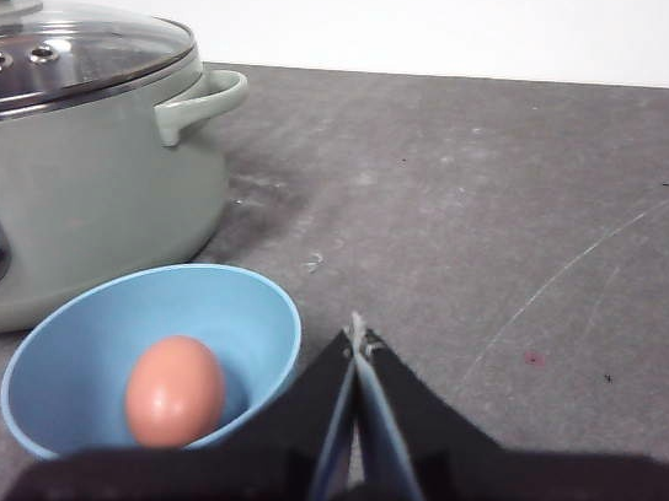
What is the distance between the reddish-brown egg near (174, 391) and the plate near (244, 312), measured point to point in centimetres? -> approx. 5.7 cm
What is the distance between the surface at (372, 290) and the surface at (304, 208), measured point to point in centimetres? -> approx. 12.5 cm
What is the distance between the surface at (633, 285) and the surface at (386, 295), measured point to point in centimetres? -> approx. 15.7 cm
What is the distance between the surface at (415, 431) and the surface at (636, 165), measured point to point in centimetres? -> approx. 49.0 cm
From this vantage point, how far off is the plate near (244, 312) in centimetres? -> approx. 28.8 cm
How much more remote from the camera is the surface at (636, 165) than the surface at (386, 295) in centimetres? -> approx. 13.4 cm
